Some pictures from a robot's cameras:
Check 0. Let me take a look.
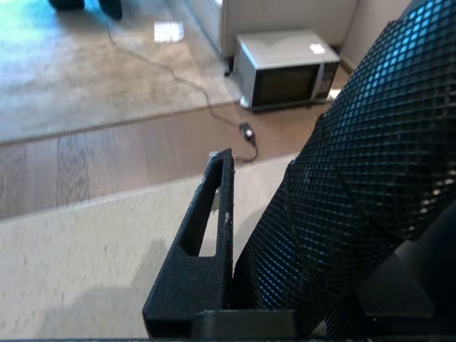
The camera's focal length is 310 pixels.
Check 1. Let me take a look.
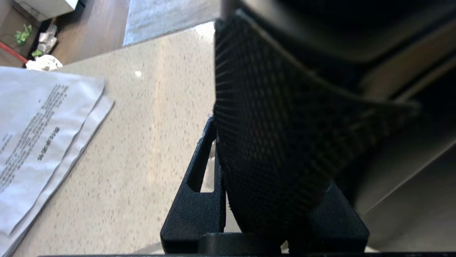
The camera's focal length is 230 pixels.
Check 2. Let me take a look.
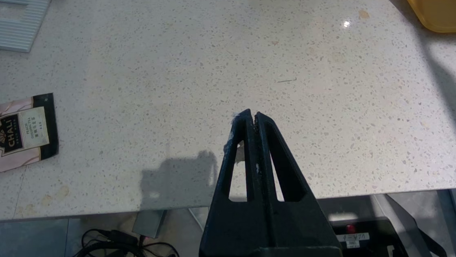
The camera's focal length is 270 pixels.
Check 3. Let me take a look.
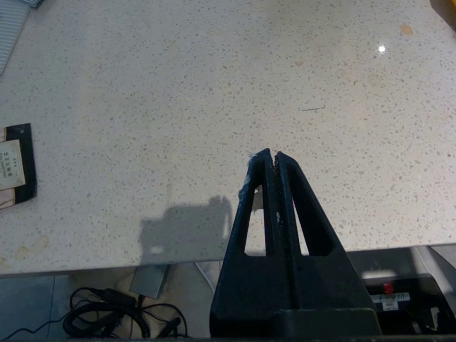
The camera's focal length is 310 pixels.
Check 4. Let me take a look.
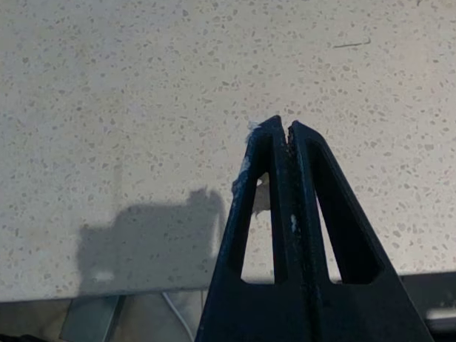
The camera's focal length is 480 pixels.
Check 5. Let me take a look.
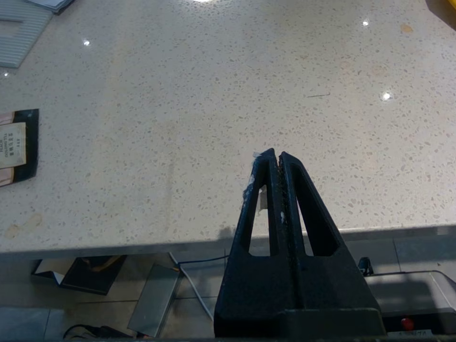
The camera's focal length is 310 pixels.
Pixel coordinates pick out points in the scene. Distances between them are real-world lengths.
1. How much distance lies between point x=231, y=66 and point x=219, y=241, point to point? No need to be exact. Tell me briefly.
approx 0.2 m
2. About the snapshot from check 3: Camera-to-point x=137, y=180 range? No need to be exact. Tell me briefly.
Its depth is about 0.3 m.
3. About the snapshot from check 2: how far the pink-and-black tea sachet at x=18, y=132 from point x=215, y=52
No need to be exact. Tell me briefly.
The distance is about 0.3 m.
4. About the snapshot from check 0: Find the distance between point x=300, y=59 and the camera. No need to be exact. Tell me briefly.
About 1.6 m.
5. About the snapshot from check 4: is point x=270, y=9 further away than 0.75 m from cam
no
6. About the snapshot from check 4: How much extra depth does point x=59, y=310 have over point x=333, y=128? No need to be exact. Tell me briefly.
Around 0.9 m deeper.
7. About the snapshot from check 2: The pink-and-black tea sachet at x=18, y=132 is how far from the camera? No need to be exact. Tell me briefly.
Somewhere near 0.3 m.
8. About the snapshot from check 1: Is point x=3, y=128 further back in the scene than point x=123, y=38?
no
